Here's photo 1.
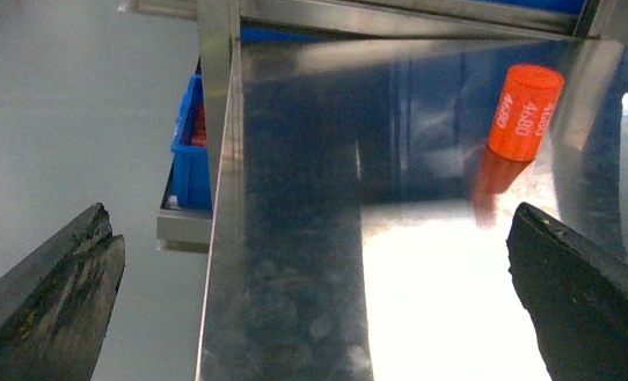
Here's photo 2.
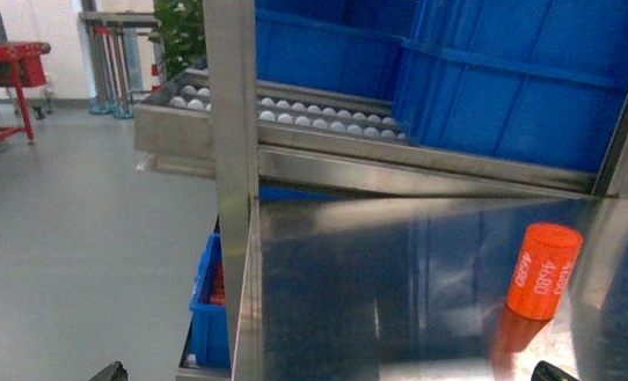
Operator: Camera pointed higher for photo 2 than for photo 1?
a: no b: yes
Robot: b
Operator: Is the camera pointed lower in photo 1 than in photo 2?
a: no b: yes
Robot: b
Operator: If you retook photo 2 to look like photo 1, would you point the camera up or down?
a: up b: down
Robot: b
